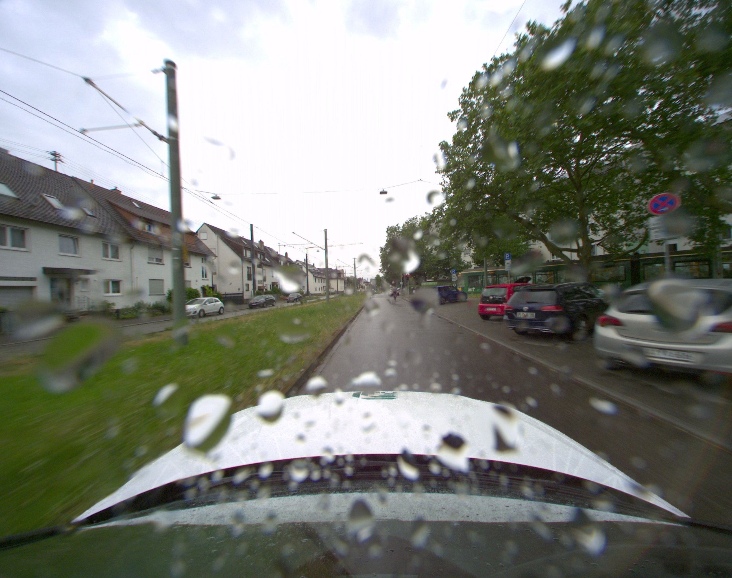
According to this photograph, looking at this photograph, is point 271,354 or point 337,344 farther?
point 337,344

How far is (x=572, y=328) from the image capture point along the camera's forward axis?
21.7ft

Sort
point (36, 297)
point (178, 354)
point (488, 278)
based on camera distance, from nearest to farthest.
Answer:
1. point (178, 354)
2. point (36, 297)
3. point (488, 278)

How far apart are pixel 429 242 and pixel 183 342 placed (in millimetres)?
61987

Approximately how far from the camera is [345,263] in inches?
1956

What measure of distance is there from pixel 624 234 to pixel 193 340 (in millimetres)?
21654

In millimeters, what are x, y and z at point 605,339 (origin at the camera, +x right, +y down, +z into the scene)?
(3727, 818, 4360)

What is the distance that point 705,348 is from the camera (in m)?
3.47

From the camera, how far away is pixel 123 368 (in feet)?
16.3

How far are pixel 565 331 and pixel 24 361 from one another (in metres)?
13.1

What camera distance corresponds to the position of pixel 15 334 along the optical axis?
13357mm

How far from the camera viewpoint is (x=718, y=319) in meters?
3.49

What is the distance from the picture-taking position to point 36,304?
1687 cm

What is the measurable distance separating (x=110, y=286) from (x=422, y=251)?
43.0 metres

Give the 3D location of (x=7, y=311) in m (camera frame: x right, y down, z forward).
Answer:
(-18.30, 1.22, 13.78)

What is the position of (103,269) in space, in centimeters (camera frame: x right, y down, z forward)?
(-2040, -138, 2090)

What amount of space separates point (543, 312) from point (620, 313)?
2.61 meters

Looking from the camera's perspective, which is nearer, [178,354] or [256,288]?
[178,354]

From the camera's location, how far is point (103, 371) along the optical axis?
468cm

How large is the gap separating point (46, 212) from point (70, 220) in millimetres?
1121

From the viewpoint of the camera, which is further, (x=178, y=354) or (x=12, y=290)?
(x=12, y=290)

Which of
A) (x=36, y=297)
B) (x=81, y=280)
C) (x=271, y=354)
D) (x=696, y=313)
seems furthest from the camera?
(x=81, y=280)

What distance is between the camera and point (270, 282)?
53.1 metres
